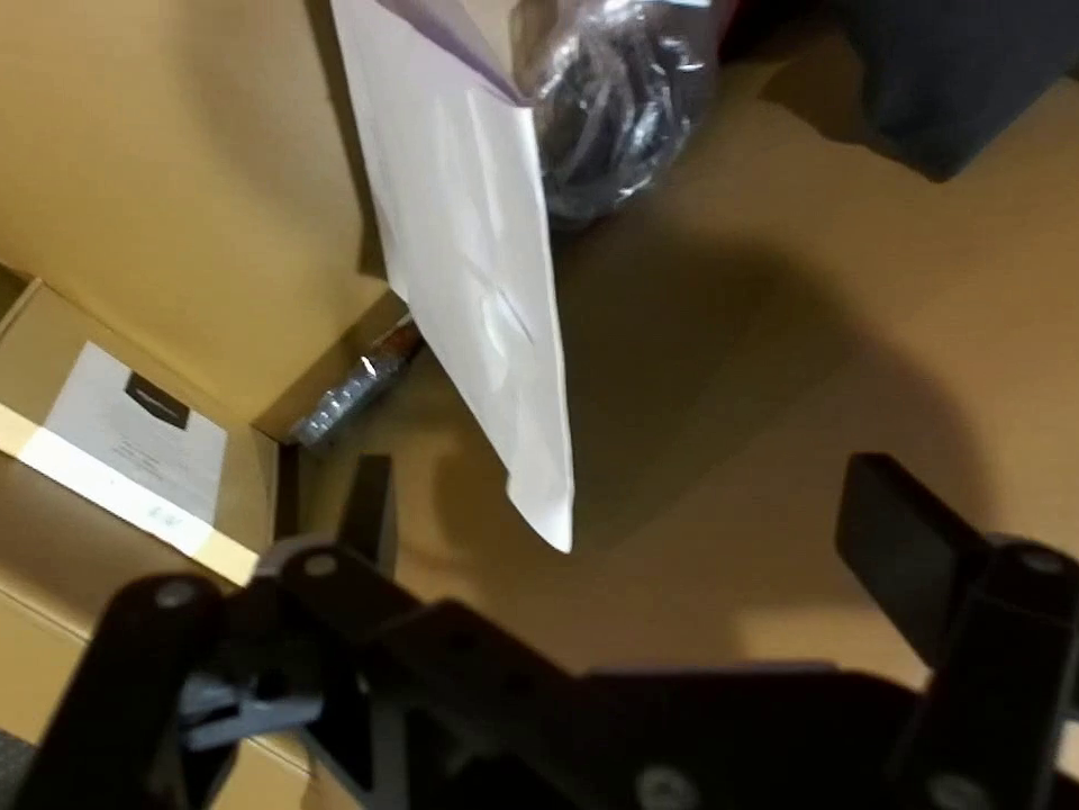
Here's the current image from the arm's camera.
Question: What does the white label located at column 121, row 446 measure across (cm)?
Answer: My estimate is 12.5 centimetres.

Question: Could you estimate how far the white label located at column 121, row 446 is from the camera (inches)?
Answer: Looks like 22.2 inches.

